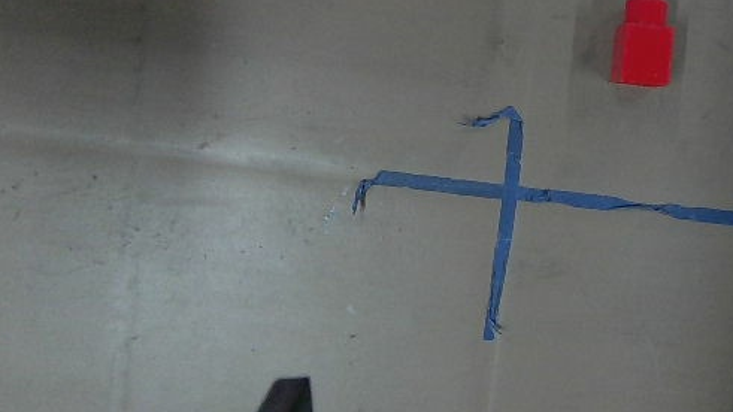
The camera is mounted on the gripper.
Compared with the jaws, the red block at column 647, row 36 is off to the right.
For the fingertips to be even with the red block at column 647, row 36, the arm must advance 11.2 inches.
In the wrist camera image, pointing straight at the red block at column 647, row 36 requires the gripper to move up.
